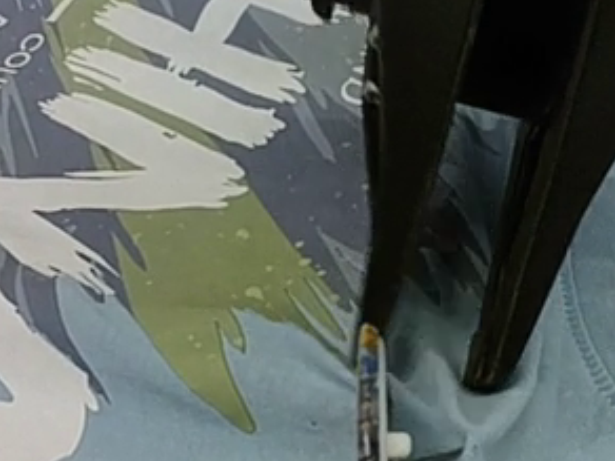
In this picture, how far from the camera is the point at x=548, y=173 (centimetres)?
Close to 11.5 centimetres.
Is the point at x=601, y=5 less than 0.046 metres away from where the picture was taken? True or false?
False.
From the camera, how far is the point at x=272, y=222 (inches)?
About 8.7 inches.
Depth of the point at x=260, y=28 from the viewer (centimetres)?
The point at x=260, y=28 sits about 28.2 centimetres away.
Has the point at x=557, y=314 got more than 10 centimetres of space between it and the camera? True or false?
True.
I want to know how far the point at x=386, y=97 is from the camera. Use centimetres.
It's about 11.8 centimetres away.
